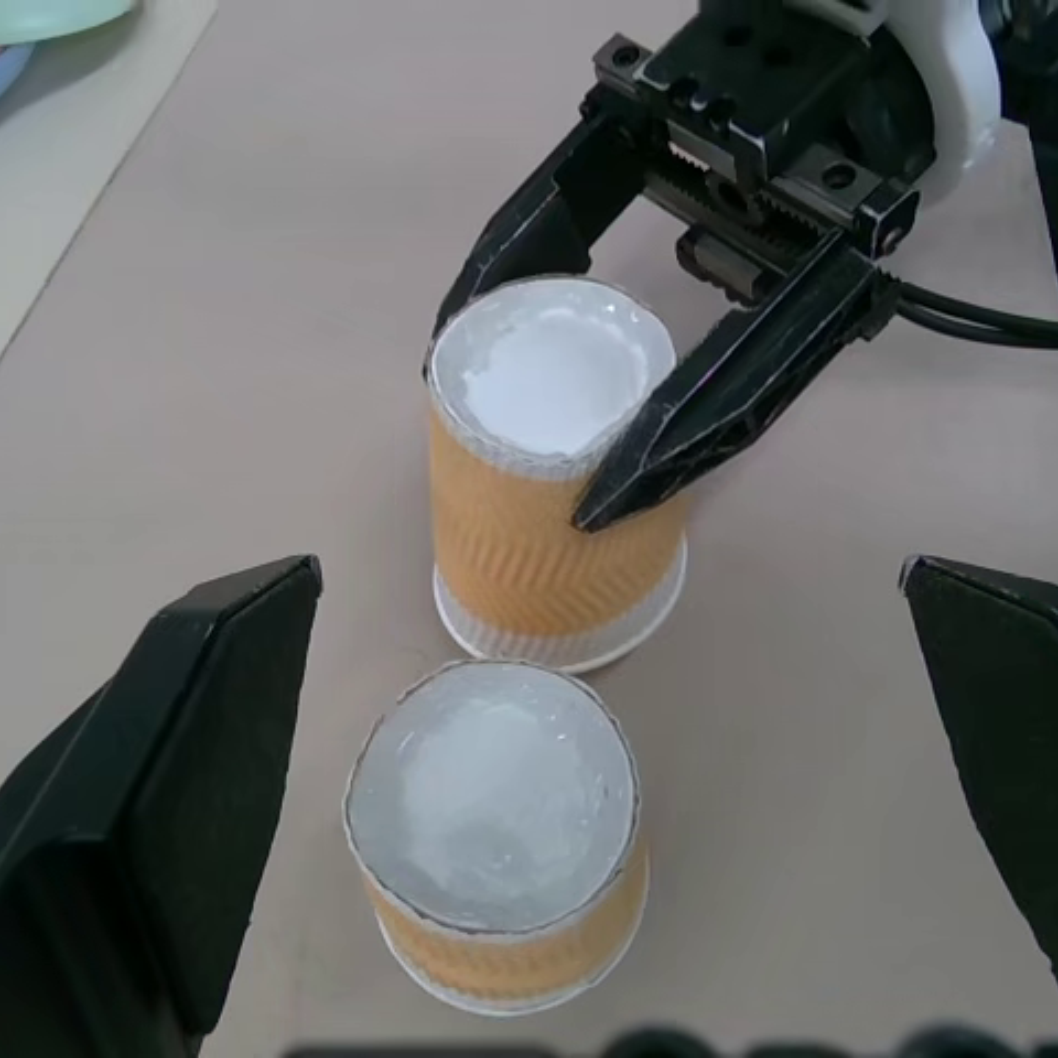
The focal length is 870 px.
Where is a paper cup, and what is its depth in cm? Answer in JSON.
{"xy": [499, 849], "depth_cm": 15.2}
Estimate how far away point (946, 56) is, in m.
0.18
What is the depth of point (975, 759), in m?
0.09
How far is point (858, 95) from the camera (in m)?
0.18
